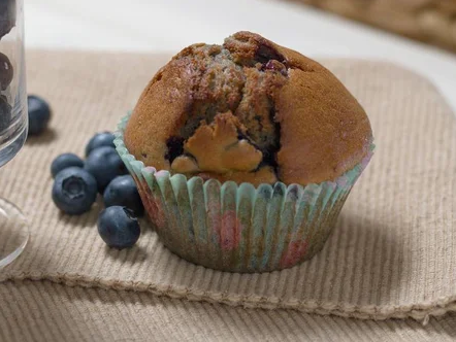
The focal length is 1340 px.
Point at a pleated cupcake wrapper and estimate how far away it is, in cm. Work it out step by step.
Location: (238, 215)
Endpoints: (143, 203), (333, 226)
Size in the image = √((333 - 143)² + (226 - 203)²) = 191 px
True size ≈ 5.3 cm
Depth = focal length · true size / size in the image = 1340 · 5.3 / 191 = 37.2 cm
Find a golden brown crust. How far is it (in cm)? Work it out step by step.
Location: (248, 116)
Endpoints: (136, 108), (369, 125)
Size in the image = √((369 - 136)² + (125 - 108)²) = 234 px
True size ≈ 6.4 cm
Depth = focal length · true size / size in the image = 1340 · 6.4 / 234 = 36.6 cm
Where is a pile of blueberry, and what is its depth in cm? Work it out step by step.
Location: (103, 182)
Endpoints: (72, 154), (135, 242)
Size in the image = √((135 - 72)² + (242 - 154)²) = 108 px
True size ≈ 3.2 cm
Depth = focal length · true size / size in the image = 1340 · 3.2 / 108 = 39.7 cm
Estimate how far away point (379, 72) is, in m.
0.491
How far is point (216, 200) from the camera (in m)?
0.367
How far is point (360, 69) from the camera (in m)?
0.493
